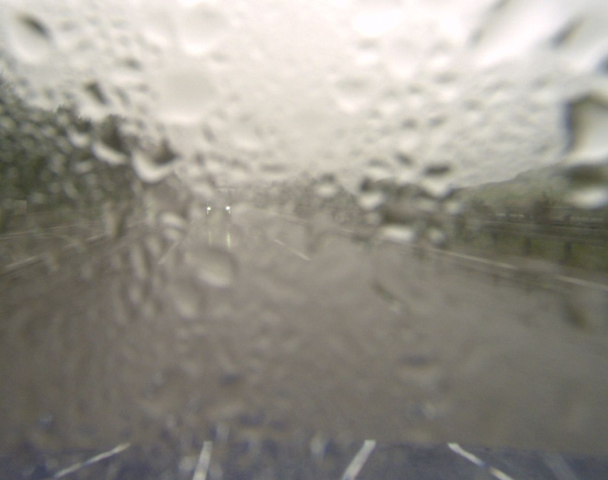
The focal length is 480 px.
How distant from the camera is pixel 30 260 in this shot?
1273 centimetres

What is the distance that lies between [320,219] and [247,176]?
2822cm

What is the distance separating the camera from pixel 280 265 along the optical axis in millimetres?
11517

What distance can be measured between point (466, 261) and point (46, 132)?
184 ft

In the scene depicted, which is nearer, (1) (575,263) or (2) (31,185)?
(1) (575,263)

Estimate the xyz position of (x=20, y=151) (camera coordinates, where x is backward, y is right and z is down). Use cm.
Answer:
(-4224, -2827, -869)

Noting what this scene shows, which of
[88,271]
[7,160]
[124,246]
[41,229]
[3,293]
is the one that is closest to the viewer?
[3,293]

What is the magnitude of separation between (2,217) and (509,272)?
109 ft

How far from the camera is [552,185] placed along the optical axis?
54056 millimetres

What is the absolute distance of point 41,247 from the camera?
1613 centimetres

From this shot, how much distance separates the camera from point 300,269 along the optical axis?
1102cm

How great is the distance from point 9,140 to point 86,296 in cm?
4425

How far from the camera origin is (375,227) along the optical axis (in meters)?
23.1

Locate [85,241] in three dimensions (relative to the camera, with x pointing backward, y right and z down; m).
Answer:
(-18.17, -9.03, 0.10)

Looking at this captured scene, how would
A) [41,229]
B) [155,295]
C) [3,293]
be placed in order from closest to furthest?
1. [155,295]
2. [3,293]
3. [41,229]

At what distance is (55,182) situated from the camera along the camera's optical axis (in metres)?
50.7

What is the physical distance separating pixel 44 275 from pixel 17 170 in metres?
39.6

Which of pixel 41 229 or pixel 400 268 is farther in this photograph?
pixel 41 229

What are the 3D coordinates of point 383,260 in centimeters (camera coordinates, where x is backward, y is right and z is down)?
(-1245, 177, 47)

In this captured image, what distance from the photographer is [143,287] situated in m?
8.76

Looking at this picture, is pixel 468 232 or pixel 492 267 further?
pixel 468 232

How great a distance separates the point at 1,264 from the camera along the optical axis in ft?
38.7

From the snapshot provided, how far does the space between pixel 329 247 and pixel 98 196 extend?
2307 inches
